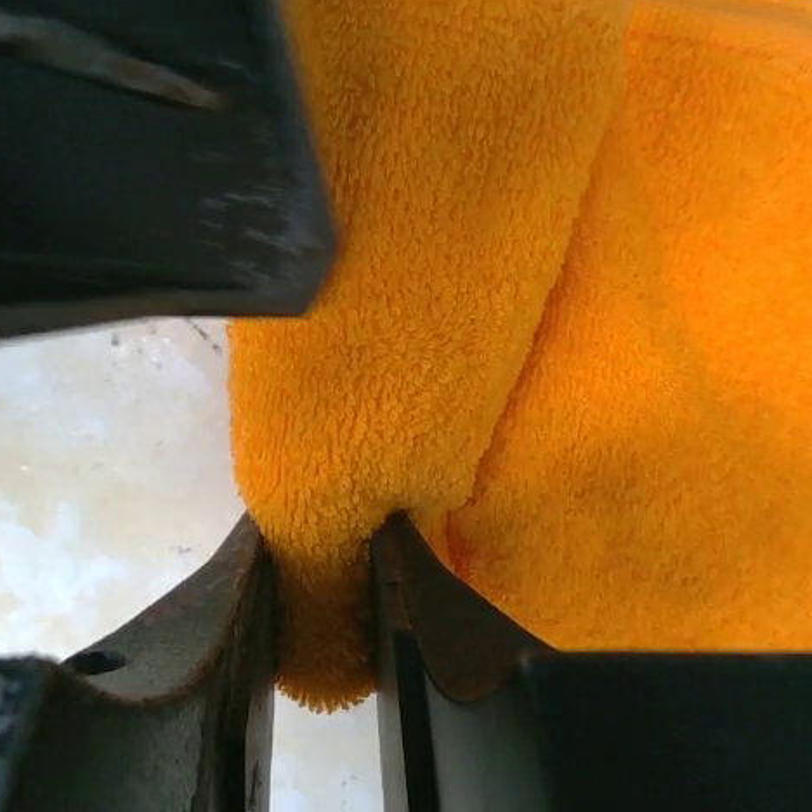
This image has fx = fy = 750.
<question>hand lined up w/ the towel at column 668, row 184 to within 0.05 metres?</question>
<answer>Nope</answer>
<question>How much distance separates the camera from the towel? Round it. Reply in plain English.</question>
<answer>The towel is at a depth of 0.14 metres.</answer>
